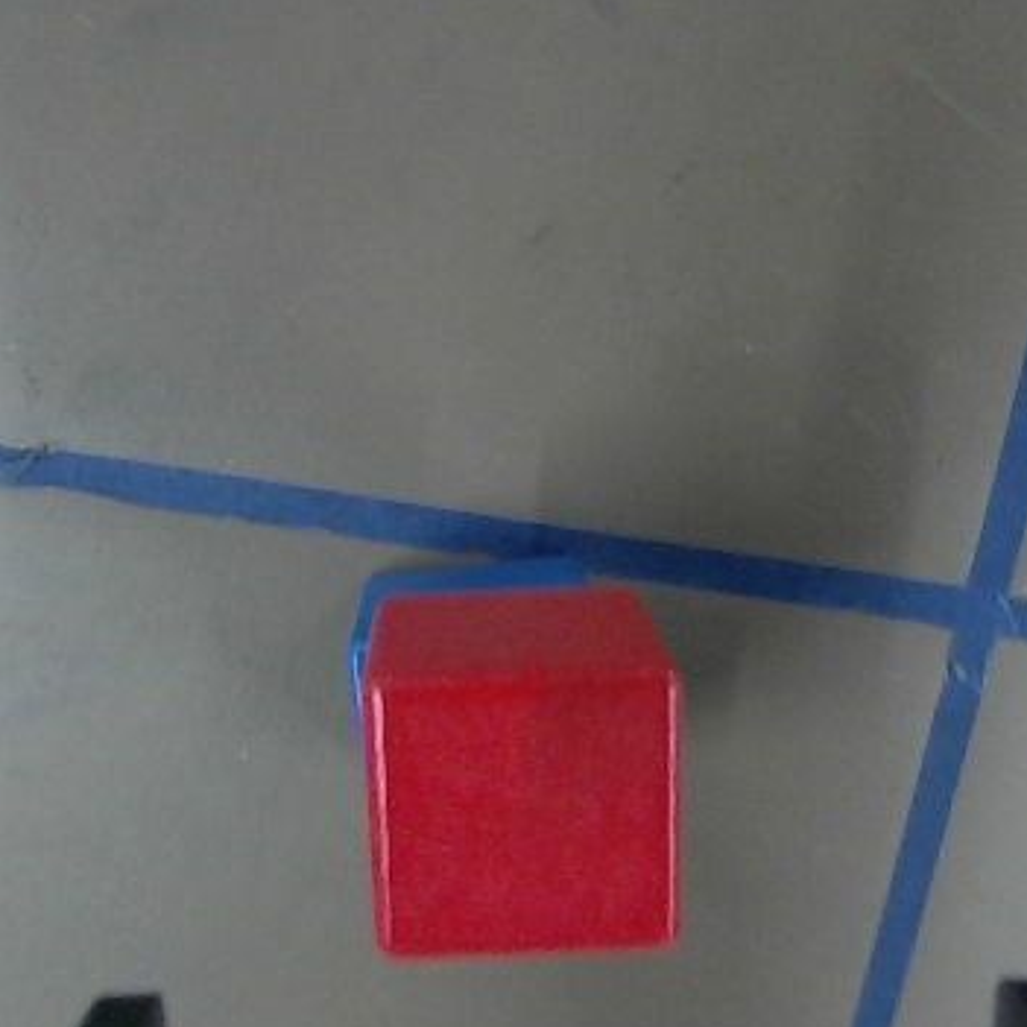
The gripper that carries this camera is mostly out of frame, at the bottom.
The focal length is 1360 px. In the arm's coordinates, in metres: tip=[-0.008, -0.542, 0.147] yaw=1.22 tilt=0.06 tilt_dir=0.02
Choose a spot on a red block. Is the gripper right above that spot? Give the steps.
Red block: pixel (519, 712)
Spot straight below the gripper: (540, 841)
Gap right in the picture ≈ -0.003 m
Gap up in the picture ≈ 0.021 m
Picture right, in the arm's axes = (cos(yaw), sin(yaw)) = (cos(1.22), sin(1.22)) = (0.344, 0.939)
Picture up, in the arm's axes = (-sin(yaw), cos(yaw)) = (-0.939, 0.344)
Move = gap right × picture right + gap up × picture up = -0.003 × (0.344, 0.939) + 0.021 × (-0.939, 0.344) = (-0.021, 0.004) m
New position = tip + move = (-0.008, -0.542) + (-0.021, 0.004) = (-0.029, -0.538) m
Length of the move = √((-0.021)² + 0.004²) = 0.021 m
Lined up (within 0.02 m)? 0.021 ≥ 0.02, so no
